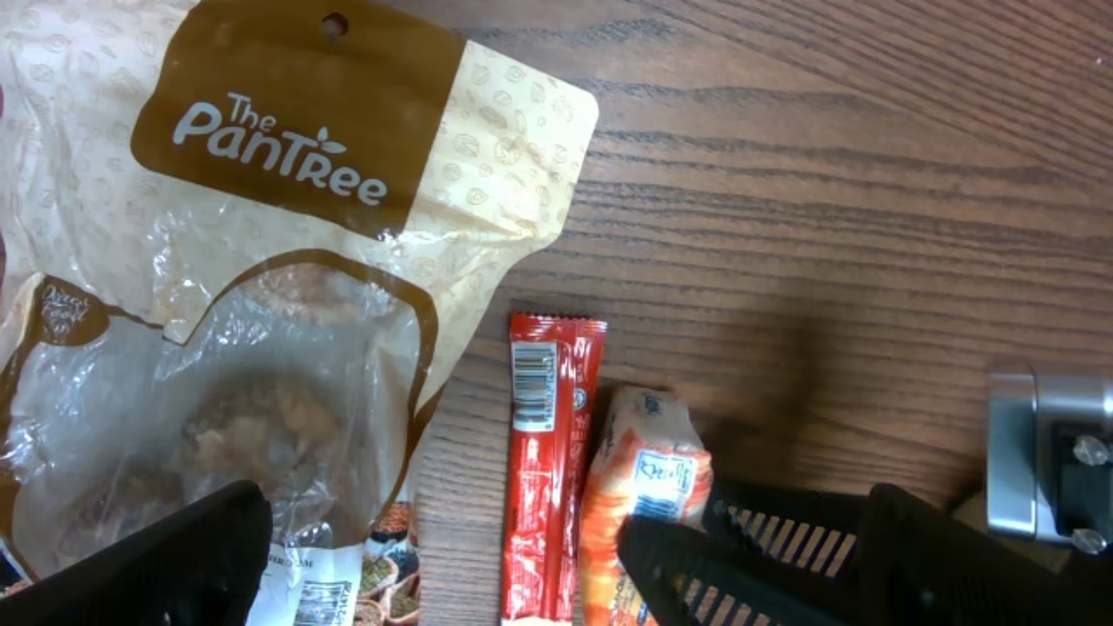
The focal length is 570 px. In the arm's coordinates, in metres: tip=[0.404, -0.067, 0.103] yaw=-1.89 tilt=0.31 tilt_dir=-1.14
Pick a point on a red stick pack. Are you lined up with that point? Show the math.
Red stick pack: pixel (553, 341)
Going straight down, the gripper lands at: (483, 336)
Offset right in the image ~ 0.022 m
Offset up in the image ~ -0.001 m
Image right, in the arm's axes = (cos(yaw), sin(yaw)) = (cos(-1.89), sin(-1.89)) = (-0.314, -0.949)
Image up, in the arm's axes = (-sin(yaw), cos(yaw)) = (0.949, -0.314)
Move = offset right * image right + offset up * image up = 0.022 * (-0.314, -0.949) + (-0.001) * (0.949, -0.314) = (-0.008, -0.021) m
New position = tip + move = (0.404, -0.067) + (-0.008, -0.021) = (0.396, -0.088) m
Length of the move = sqrt((-0.008)**2 + (-0.021)**2) = 0.022 m
Lined up (within 0.02 m)? 0.022 >= 0.02, so no
